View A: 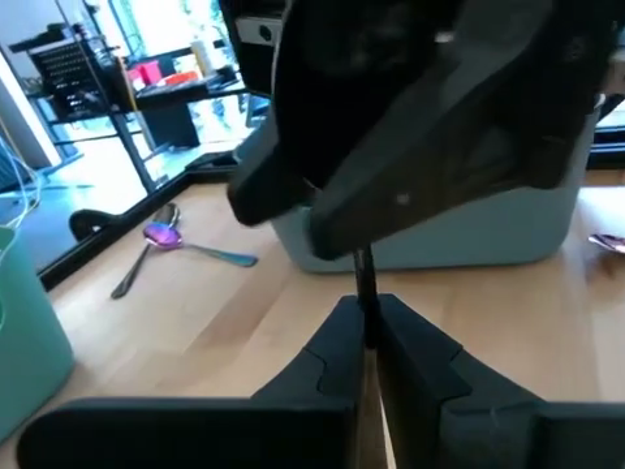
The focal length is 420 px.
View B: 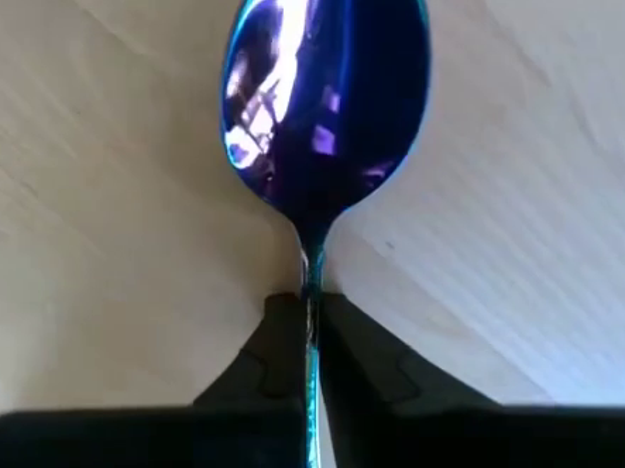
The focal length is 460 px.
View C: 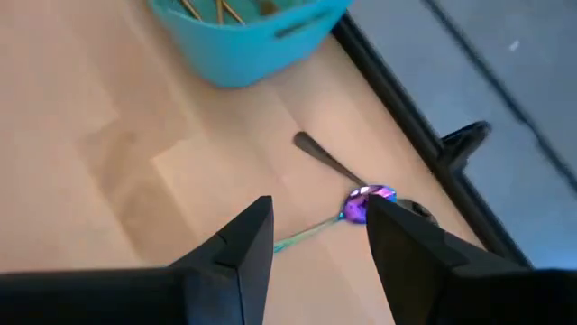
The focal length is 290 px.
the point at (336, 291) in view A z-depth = 1 ft
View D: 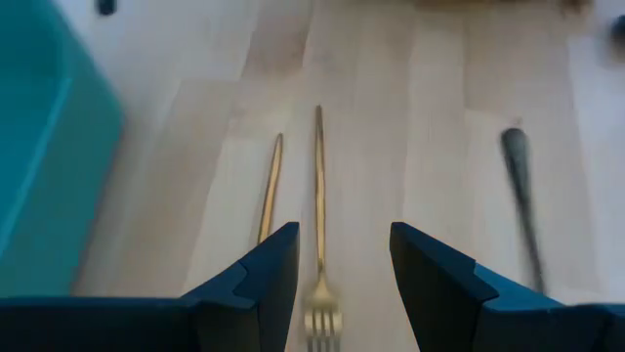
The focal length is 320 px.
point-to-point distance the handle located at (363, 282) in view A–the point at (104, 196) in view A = 13 ft
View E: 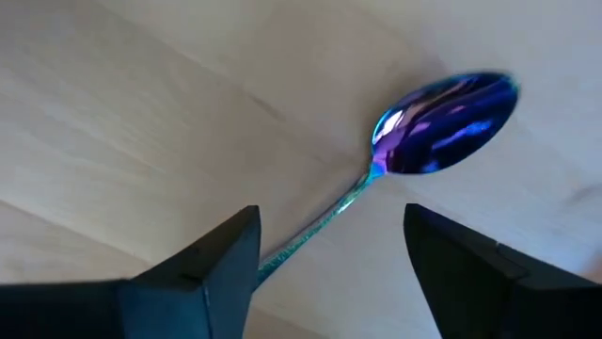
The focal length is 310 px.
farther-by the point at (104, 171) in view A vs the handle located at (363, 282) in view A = 13 ft
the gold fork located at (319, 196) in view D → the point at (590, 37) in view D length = 1 ft
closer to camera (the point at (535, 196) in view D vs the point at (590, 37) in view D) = the point at (535, 196) in view D
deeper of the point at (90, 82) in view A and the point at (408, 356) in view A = the point at (90, 82) in view A
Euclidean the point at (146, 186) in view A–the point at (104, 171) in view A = 5 ft
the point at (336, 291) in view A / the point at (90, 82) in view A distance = 7 ft
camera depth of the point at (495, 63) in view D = 1 ft
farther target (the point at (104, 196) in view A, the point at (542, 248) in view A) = the point at (104, 196) in view A
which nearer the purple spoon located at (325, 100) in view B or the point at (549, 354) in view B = the purple spoon located at (325, 100) in view B
